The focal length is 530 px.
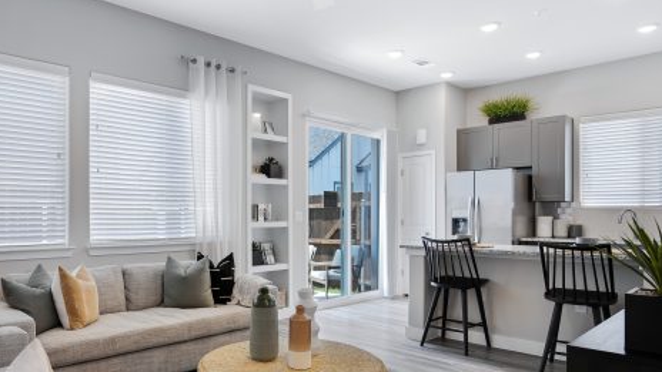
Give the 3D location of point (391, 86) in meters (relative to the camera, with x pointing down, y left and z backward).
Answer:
(-1.35, -0.80, -7.47)

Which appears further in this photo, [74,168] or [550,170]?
[550,170]

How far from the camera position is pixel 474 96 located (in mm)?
7723

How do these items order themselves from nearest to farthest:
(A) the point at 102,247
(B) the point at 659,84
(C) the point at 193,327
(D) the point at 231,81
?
1. (C) the point at 193,327
2. (A) the point at 102,247
3. (D) the point at 231,81
4. (B) the point at 659,84

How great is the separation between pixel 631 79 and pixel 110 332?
619 centimetres

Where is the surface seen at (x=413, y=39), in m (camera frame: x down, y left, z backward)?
(-1.47, -0.80, -5.58)

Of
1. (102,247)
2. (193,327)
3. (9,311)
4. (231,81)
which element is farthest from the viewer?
(231,81)

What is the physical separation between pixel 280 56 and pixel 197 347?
353 centimetres

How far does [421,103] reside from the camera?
7.51 m

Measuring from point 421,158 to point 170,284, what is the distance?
4449 mm

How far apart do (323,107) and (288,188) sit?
1226 mm

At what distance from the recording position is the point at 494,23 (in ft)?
17.1

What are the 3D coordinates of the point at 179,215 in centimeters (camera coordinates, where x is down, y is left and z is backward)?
(28, 142, -478)

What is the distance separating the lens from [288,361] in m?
2.47

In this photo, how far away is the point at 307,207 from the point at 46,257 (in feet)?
10.1

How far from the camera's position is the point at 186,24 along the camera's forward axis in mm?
4920

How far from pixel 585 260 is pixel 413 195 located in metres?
3.63

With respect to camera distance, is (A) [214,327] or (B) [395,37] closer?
(A) [214,327]

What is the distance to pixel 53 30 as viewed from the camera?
3.98 m

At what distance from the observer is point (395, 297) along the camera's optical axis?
24.2 feet

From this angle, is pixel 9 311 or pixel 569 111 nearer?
pixel 9 311

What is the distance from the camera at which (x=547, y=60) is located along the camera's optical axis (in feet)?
21.3

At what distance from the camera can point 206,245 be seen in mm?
4817
